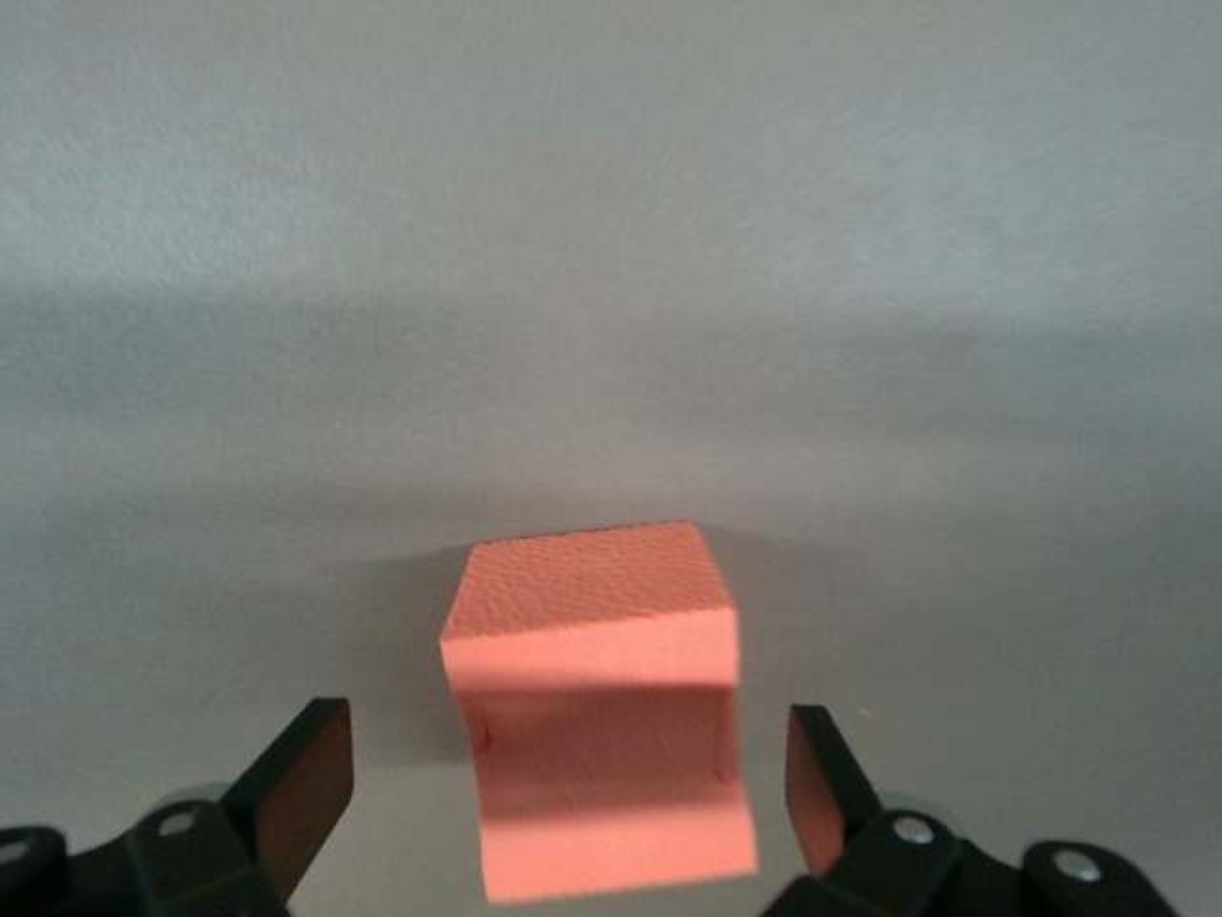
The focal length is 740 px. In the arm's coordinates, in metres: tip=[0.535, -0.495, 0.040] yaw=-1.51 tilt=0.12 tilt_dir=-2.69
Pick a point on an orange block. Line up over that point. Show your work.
Orange block: pixel (596, 734)
Going straight down, the gripper lands at: (570, 746)
Offset right in the picture: about 0.006 m
Offset up in the picture: about 0.013 m
Picture right, in the arm's axes = (cos(yaw), sin(yaw)) = (cos(-1.51), sin(-1.51)) = (0.061, -0.998)
Picture up, in the arm's axes = (-sin(yaw), cos(yaw)) = (0.998, 0.061)
Move = offset right * picture right + offset up * picture up = 0.006 * (0.061, -0.998) + 0.013 * (0.998, 0.061) = (0.013, -0.005) m
Goal = tip + move = (0.535, -0.495) + (0.013, -0.005) = (0.548, -0.500) m
Distance to move = sqrt(0.013^2 + (-0.005)^2) = 0.014 m
Lined up already (within 0.02 m)? 0.014 < 0.02, so yes
